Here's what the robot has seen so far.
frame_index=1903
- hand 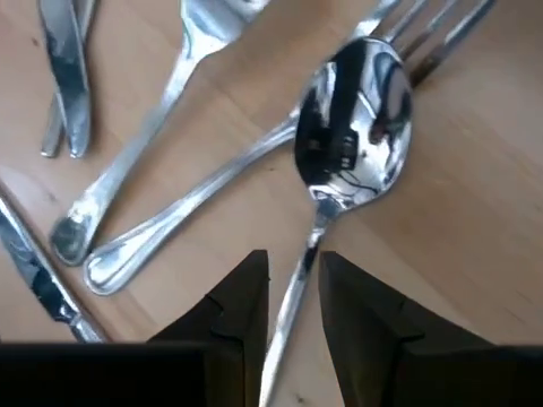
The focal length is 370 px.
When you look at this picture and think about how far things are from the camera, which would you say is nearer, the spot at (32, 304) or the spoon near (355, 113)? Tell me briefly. Looks like the spoon near (355, 113).
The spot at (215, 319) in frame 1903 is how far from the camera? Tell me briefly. Close to 6 centimeters.
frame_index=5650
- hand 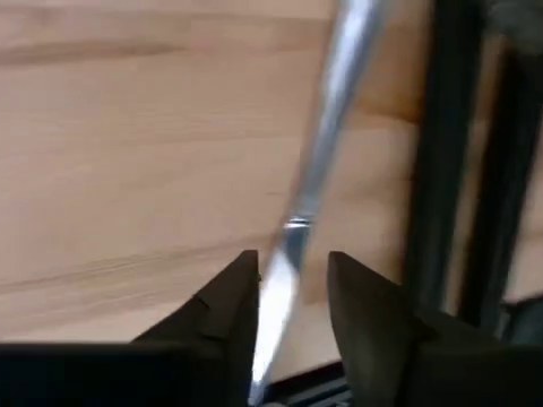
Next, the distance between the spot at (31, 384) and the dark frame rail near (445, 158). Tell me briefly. About 20 centimeters apart.
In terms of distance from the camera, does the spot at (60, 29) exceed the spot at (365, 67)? no
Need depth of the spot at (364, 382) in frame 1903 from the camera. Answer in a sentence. It's about 7 centimeters away.
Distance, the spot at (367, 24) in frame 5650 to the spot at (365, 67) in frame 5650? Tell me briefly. About 2 centimeters.
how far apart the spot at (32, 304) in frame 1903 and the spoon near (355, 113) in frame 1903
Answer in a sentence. It comes to 19 centimeters.
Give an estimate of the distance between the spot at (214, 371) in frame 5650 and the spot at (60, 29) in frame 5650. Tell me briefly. Roughly 13 centimeters in a straight line.
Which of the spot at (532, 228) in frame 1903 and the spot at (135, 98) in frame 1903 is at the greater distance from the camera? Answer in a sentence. The spot at (135, 98) in frame 1903, it's more distant.
